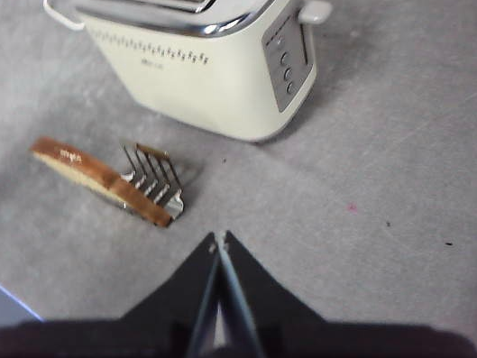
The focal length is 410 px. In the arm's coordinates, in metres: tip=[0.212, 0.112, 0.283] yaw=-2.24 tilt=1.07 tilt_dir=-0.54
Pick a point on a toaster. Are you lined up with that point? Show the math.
Toaster: pixel (201, 30)
Where the gripper would land if it went straight down: below the picture
Offset right in the picture: about -0.037 m
Offset up in the picture: about 0.263 m
Picture right, in the arm's axes = (cos(yaw), sin(yaw)) = (cos(-2.24), sin(-2.24)) = (-0.620, -0.784)
Picture up, in the arm's axes = (-sin(yaw), cos(yaw)) = (0.784, -0.620)
Move = offset right * picture right + offset up * picture up = -0.037 * (-0.620, -0.784) + 0.263 * (0.784, -0.620) = (0.229, -0.134) m
Goal = tip + move = (0.212, 0.112) + (0.229, -0.134) = (0.441, -0.022) m
Length of the move = sqrt(0.229^2 + (-0.134)^2) = 0.265 m
Lined up (within 0.02 m)? 0.265 >= 0.02, so no
